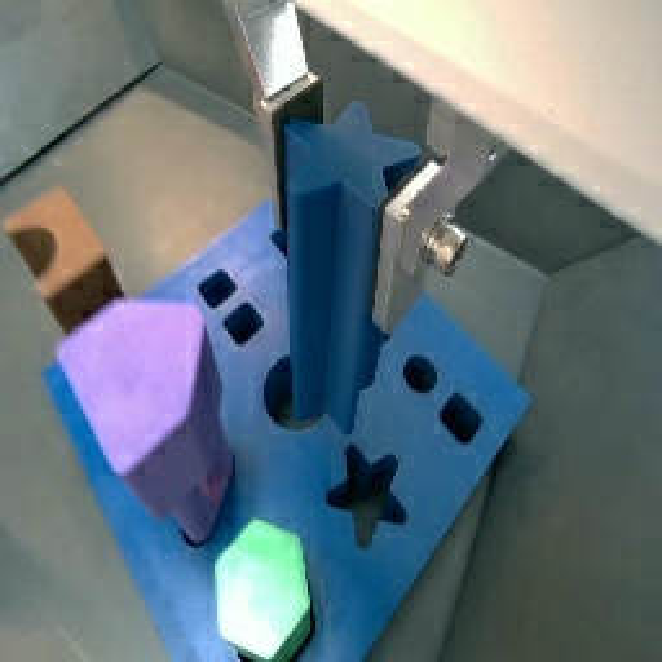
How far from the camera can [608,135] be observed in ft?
0.203

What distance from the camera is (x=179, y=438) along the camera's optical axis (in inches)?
5.73

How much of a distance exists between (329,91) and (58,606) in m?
0.395

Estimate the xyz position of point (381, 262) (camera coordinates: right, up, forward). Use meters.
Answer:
(0.017, 0.015, 0.117)

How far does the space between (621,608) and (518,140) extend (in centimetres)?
19.9

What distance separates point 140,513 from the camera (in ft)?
0.737

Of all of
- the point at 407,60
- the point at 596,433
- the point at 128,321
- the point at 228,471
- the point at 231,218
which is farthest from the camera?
the point at 231,218

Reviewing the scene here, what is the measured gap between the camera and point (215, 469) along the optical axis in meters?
0.206

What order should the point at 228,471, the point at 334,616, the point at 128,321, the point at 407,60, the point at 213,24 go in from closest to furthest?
the point at 407,60
the point at 128,321
the point at 334,616
the point at 228,471
the point at 213,24

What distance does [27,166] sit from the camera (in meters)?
0.433

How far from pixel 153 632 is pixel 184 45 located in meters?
0.476

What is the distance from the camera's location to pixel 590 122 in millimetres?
63

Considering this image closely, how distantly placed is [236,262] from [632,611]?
0.279 m

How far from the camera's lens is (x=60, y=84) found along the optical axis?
455 millimetres

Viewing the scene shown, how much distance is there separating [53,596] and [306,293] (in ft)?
0.784

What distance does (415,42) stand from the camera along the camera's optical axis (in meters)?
0.078

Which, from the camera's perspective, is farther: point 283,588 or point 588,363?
point 588,363

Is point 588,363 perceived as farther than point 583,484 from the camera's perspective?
Yes

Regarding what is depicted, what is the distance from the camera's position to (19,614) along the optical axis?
0.804 feet

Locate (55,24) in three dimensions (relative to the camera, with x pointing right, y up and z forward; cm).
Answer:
(-30.6, 26.2, 45.6)

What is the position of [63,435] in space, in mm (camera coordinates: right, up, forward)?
(-193, -58, 297)

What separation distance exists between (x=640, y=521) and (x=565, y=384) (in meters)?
0.095

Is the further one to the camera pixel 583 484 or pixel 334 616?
pixel 583 484
